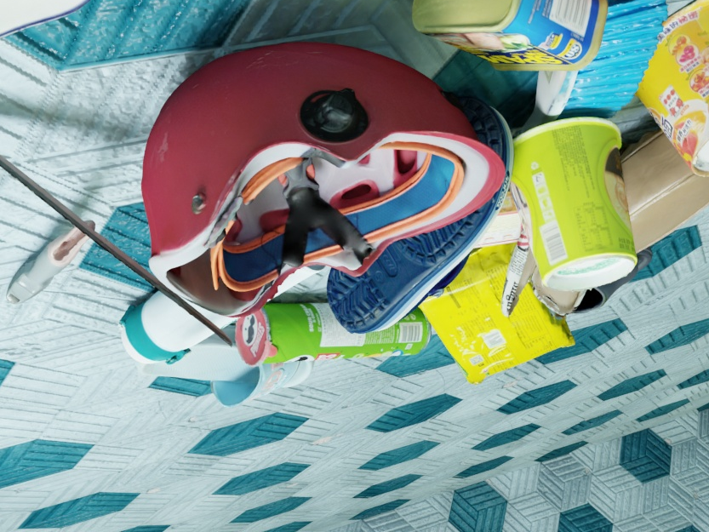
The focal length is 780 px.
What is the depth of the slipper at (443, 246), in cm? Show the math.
Edges: (497, 110), (351, 333)
Real span parallel to the image plane ≈ 23.9 cm
Apparent span = √((497 - 351)² + (333 - 110)²) = 267 px
Depth = focal length · real span / apparent span = 780 · 23.9 / 267 = 69.8 cm
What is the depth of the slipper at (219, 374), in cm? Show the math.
Edges: (144, 369), (312, 361)
Real span parallel to the image plane ≈ 19.9 cm
Apparent span = √((312 - 144)² + (369 - 361)²) = 168 px
Depth = focal length · real span / apparent span = 780 · 19.9 / 168 = 92.4 cm
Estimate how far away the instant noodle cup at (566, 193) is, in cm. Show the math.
Edges: (573, 118), (573, 291)
Real span parallel to the image plane ≈ 14.9 cm
Apparent span = 291 - 118 = 173 px
Depth = focal length · real span / apparent span = 780 · 14.9 / 173 = 67.2 cm
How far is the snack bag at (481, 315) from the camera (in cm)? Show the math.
Edges: (470, 254), (539, 355)
Real span parallel to the image plane ≈ 14.9 cm
Apparent span = √((539 - 470)² + (355 - 254)²) = 122 px
Depth = focal length · real span / apparent span = 780 · 14.9 / 122 = 95.3 cm
